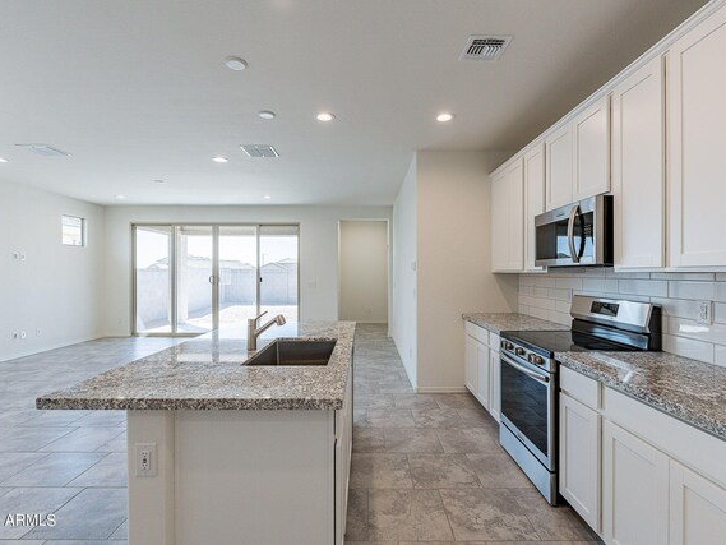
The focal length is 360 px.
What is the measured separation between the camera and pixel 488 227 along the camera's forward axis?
386cm

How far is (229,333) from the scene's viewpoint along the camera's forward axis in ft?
8.65

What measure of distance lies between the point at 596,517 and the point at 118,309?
27.5ft

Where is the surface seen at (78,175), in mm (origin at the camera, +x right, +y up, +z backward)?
(-3961, 1353, -5082)

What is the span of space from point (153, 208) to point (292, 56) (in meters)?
6.28

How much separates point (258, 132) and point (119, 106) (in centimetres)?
110

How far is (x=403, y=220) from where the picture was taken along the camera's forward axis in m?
5.21

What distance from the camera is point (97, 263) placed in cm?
727

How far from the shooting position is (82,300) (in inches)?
271

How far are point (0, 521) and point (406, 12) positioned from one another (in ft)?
11.5

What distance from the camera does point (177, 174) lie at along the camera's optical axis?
499 centimetres

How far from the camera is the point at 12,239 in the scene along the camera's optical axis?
5.51m

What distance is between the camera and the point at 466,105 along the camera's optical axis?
287cm

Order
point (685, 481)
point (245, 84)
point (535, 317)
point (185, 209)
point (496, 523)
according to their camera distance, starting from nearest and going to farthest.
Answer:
point (685, 481), point (496, 523), point (245, 84), point (535, 317), point (185, 209)

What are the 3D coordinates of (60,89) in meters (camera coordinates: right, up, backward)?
(-2.24, 1.35, -2.70)

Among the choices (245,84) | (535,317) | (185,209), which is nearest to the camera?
(245,84)

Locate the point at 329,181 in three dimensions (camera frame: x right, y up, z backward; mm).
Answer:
(-487, 1351, -5324)

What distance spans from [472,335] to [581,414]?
180 cm

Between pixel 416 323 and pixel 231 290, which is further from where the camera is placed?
pixel 231 290

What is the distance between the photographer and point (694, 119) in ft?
4.75

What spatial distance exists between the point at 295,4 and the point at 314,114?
4.14 ft

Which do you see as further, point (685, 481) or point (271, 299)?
point (271, 299)

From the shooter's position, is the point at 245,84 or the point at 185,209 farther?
the point at 185,209
